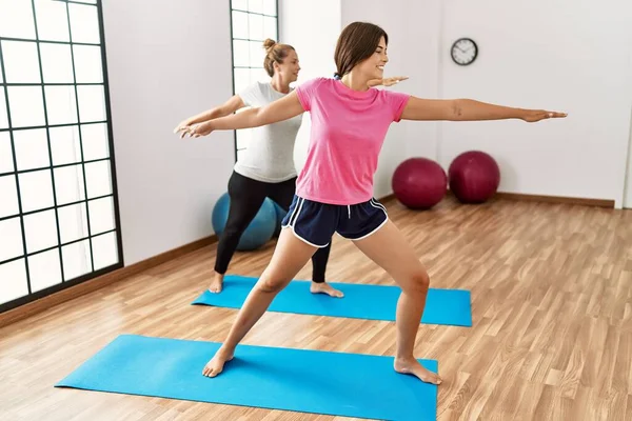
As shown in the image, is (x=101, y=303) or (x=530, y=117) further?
(x=101, y=303)

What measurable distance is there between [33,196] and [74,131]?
18.6 inches

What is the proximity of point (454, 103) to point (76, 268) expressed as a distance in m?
2.57

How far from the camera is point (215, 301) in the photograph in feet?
11.8

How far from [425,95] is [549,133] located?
1376 mm

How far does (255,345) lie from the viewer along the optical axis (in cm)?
297

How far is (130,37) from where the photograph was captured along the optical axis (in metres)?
3.95

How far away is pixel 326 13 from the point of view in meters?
5.46

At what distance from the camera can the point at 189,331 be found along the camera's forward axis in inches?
125

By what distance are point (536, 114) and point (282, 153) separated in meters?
1.51

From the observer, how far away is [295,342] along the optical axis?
3.02 meters

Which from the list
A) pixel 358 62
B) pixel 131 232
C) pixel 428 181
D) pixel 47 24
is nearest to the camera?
pixel 358 62

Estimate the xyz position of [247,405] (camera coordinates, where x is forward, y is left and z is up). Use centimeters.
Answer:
(240, 26, -75)

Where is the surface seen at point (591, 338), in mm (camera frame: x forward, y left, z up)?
(3047, -1335, -620)

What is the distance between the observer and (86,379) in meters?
2.62

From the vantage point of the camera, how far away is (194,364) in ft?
9.00

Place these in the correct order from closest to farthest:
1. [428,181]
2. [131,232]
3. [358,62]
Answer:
[358,62]
[131,232]
[428,181]

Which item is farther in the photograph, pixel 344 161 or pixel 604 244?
pixel 604 244

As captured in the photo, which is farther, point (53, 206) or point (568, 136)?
point (568, 136)

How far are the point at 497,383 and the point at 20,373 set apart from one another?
203 centimetres

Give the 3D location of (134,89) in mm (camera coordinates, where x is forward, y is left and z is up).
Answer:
(4027, 1164, 773)

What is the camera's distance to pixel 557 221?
5684 mm

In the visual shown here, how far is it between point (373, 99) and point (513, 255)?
2.70m
